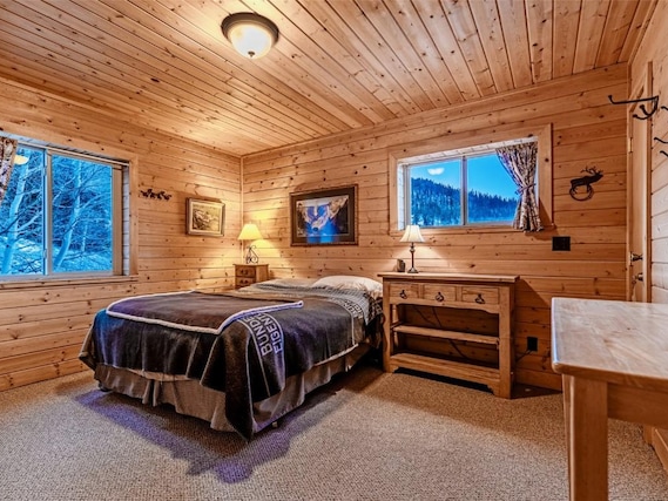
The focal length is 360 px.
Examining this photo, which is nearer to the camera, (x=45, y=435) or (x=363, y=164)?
(x=45, y=435)

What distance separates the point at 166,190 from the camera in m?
3.93

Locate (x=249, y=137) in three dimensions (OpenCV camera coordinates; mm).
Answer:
(-979, -1301, 4140)

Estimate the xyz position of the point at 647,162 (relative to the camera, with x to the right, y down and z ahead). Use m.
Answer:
(1.77, -0.50, 2.07)

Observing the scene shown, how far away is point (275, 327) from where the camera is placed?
2.18 meters

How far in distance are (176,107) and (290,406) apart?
279 cm

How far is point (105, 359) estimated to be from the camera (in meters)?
2.61

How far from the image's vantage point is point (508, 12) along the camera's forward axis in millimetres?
2065

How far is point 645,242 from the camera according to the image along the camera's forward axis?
2068 mm

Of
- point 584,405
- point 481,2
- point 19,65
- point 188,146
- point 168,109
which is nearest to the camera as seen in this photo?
point 584,405

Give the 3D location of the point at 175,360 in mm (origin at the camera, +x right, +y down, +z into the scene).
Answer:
(-972, 675, 2184)

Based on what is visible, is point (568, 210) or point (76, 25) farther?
point (568, 210)

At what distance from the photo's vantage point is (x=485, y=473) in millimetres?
1773

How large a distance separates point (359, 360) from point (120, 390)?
1.93 meters

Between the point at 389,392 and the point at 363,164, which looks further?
the point at 363,164

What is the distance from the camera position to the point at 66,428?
2.16 metres

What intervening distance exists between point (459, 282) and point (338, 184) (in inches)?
69.9

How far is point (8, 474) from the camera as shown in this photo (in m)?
1.72

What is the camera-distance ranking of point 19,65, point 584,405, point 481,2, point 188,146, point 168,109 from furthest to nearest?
1. point 188,146
2. point 168,109
3. point 19,65
4. point 481,2
5. point 584,405

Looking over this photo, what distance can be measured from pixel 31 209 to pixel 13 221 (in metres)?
0.16

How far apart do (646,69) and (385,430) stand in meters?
2.60

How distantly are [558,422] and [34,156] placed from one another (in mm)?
4474

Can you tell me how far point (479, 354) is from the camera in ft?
10.6
